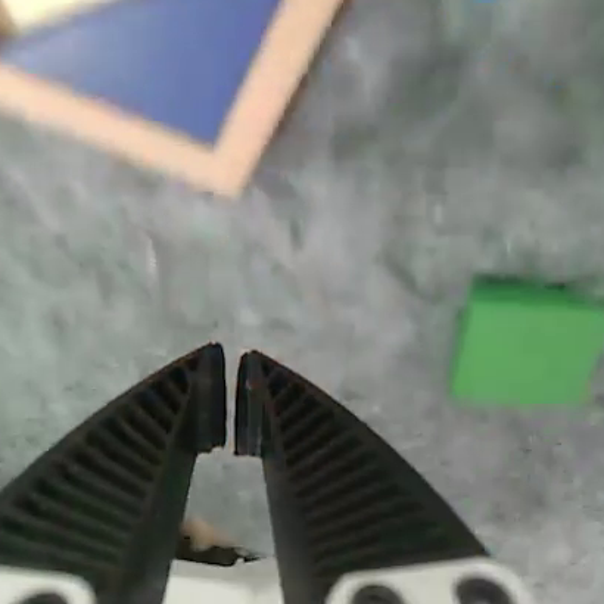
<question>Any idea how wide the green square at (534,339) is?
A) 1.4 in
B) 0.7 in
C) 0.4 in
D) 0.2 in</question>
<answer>A) 1.4 in</answer>
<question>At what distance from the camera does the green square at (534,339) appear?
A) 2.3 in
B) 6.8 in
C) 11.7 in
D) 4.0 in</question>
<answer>B) 6.8 in</answer>
